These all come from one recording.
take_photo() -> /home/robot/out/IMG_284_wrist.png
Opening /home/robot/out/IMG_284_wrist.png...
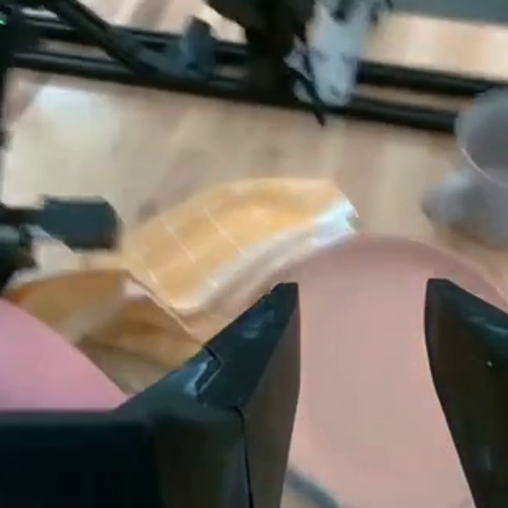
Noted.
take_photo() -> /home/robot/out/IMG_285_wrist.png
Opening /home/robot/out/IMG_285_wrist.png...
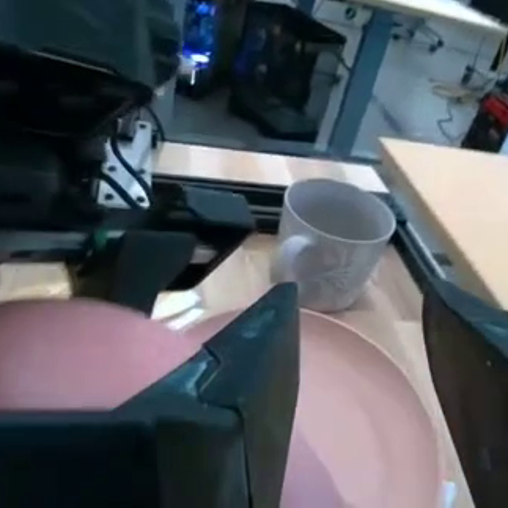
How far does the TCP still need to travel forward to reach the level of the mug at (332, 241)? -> 30.2 cm
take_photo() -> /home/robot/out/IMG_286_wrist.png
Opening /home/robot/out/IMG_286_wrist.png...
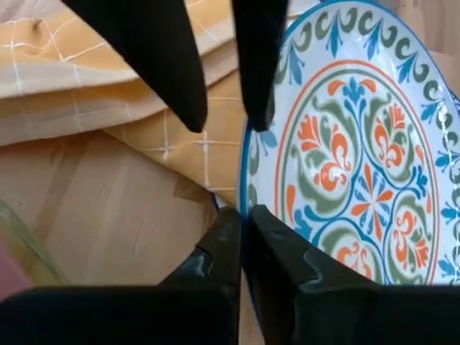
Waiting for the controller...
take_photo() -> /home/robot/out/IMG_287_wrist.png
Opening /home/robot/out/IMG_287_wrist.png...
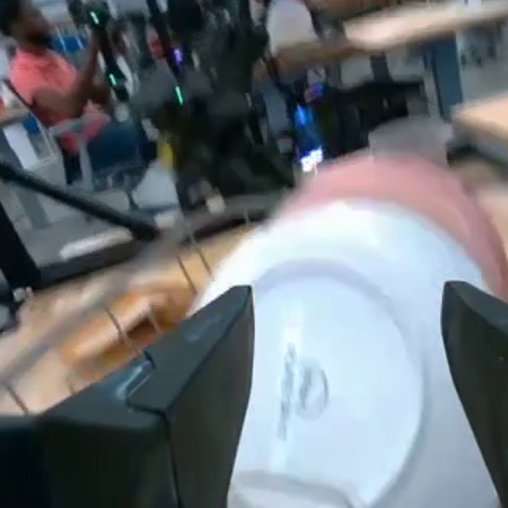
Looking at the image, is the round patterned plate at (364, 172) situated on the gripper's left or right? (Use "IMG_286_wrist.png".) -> right
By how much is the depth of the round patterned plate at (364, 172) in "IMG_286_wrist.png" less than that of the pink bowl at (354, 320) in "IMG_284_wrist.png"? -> 24.5 cm
